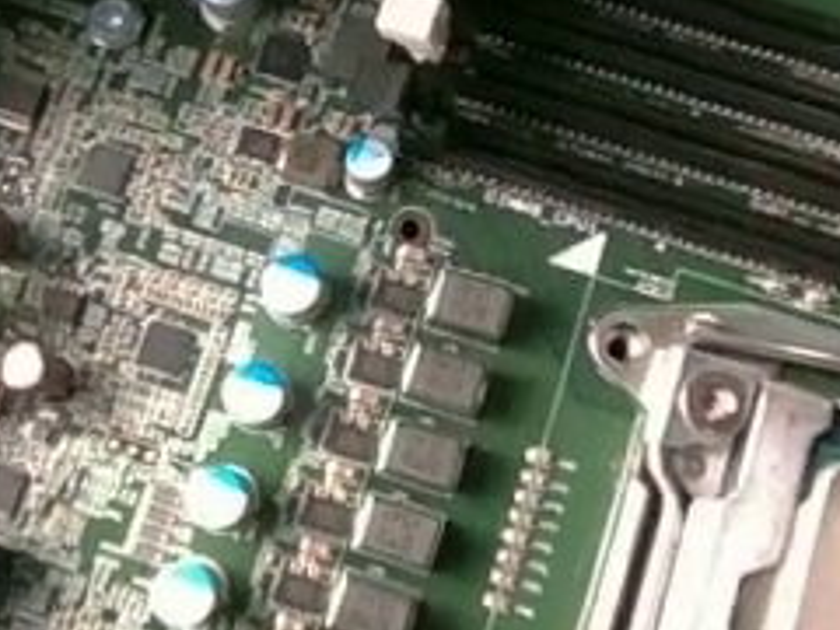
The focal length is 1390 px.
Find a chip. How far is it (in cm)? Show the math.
Position in the image: (376, 614)
Edge pixels: (334, 597), (412, 628)
Span in the image = √((412 - 334)² + (628 - 597)²) = 84 px
True span ≈ 1.1 cm
Depth = focal length × true span / span in the image = 1390 × 1.1 / 84 = 18.2 cm
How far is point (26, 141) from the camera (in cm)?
19.4
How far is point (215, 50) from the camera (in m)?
0.20
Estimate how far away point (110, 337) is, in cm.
18.8
